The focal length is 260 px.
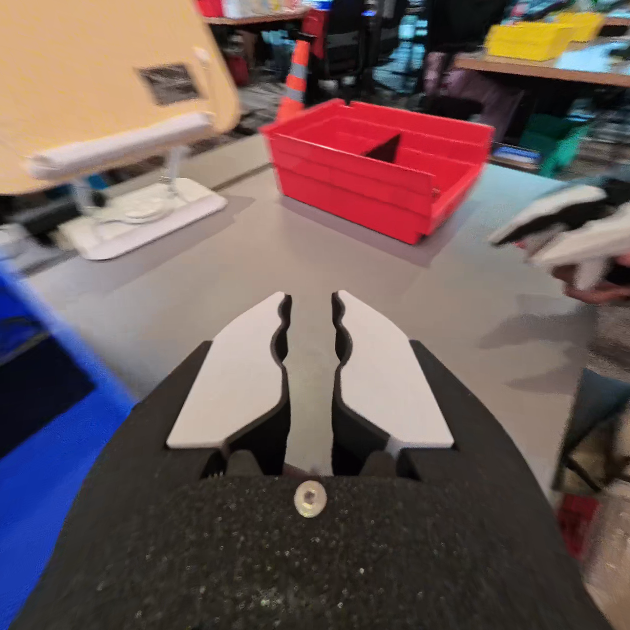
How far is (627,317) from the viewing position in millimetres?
1136

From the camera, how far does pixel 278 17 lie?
81.13 inches

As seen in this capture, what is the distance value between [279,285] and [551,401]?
0.979 ft

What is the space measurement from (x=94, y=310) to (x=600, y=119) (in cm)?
424.1

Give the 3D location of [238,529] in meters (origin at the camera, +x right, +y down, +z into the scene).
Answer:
(-0.013, 0.037, 0.045)

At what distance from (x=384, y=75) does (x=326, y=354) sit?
5.259 meters

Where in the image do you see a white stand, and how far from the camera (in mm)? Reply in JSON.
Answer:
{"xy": [143, 218], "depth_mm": 423}

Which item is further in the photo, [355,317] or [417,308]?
[417,308]

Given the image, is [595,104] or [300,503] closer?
[300,503]

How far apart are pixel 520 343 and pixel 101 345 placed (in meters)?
0.444

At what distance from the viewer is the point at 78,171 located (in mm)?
290

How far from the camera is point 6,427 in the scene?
20.4cm

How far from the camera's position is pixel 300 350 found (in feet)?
0.904

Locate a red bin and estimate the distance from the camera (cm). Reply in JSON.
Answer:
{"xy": [375, 191], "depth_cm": 35.1}

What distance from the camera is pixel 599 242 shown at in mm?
182

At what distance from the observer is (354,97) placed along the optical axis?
310.5 cm

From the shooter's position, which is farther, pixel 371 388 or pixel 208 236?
pixel 208 236

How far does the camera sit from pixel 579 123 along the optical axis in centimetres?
176.2

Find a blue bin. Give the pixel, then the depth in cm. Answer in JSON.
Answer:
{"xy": [51, 460], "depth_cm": 21.1}

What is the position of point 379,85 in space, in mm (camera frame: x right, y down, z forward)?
(833, -2985, 3432)
